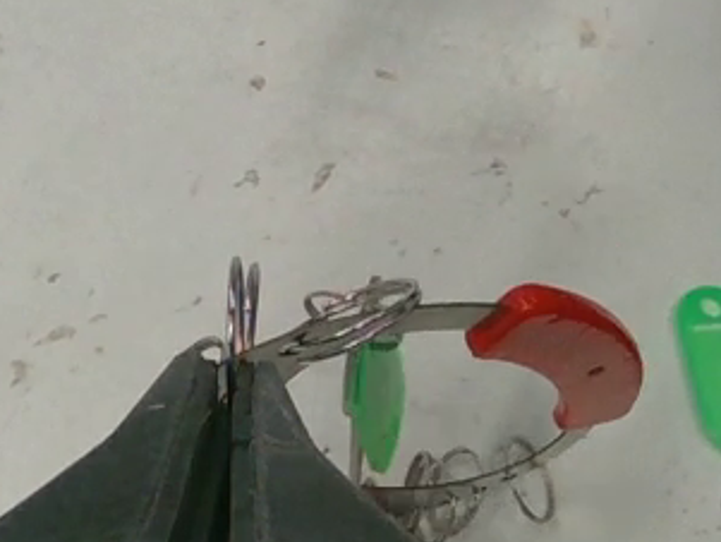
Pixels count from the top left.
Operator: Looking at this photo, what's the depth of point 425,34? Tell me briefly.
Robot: Point 425,34 sits about 13.7 in away.
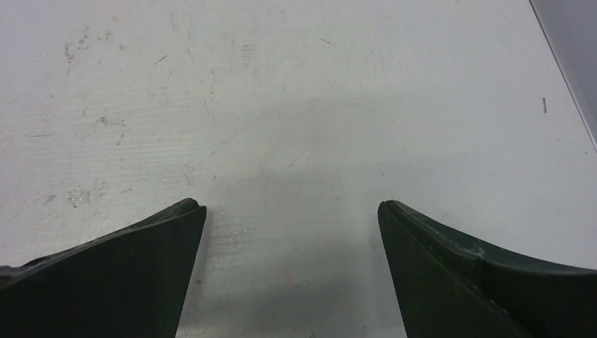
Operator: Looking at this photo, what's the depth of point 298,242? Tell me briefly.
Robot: Point 298,242 sits about 6.5 in away.
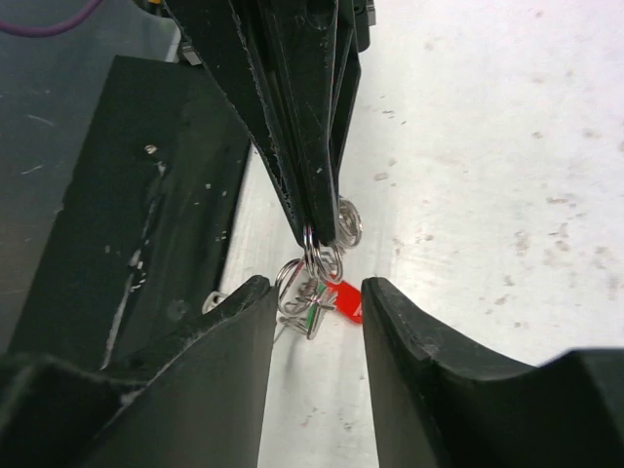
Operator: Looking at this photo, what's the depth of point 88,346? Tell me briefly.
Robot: Point 88,346 sits about 11.9 in away.
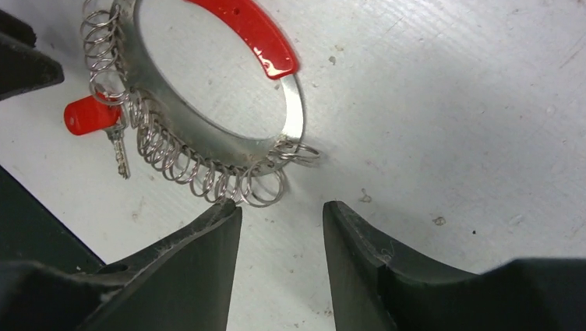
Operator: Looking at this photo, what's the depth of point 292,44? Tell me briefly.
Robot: Point 292,44 sits about 6.5 in away.
